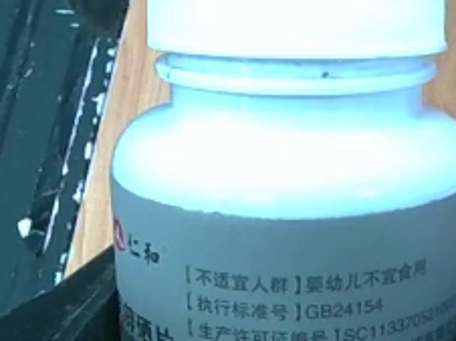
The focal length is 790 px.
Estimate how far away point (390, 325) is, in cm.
9.4
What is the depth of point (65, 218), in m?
0.339
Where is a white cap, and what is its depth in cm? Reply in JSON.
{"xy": [281, 5], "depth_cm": 8.8}
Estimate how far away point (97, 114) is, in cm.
35.5
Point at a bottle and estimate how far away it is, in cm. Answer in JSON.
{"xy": [293, 200], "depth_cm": 8.8}
